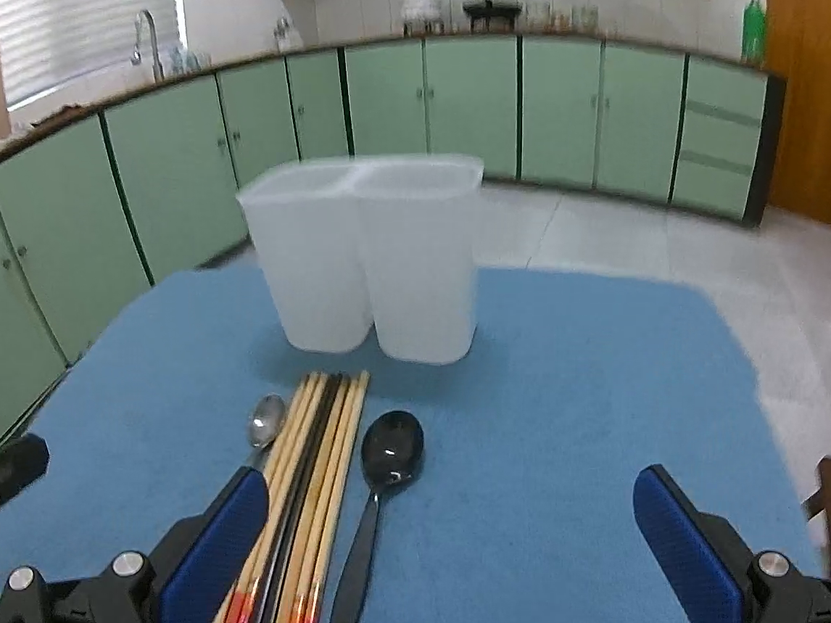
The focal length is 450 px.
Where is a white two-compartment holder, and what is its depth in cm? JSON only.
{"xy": [371, 266], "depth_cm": 25.4}
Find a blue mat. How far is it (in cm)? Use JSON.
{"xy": [523, 600], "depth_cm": 17.8}
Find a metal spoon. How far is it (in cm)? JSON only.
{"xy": [266, 420], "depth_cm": 26.2}
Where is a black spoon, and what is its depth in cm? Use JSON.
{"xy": [389, 447], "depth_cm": 23.8}
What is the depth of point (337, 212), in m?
0.235
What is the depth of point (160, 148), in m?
1.152
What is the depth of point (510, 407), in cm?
27.2
